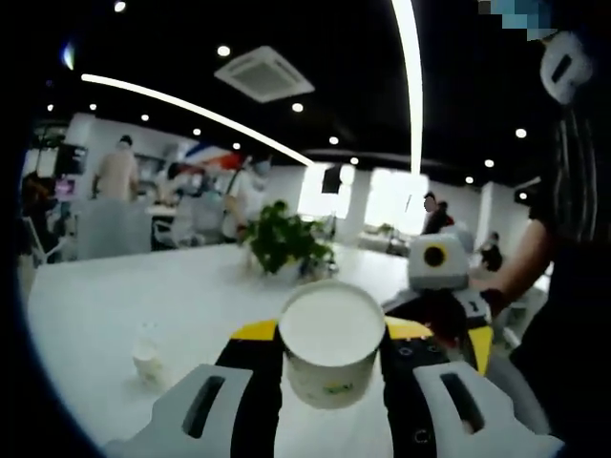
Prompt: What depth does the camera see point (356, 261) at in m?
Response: 1.45m

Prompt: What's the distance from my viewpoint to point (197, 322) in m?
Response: 0.41m

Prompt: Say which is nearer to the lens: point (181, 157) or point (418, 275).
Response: Point (418, 275)

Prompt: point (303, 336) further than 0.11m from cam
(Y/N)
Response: N

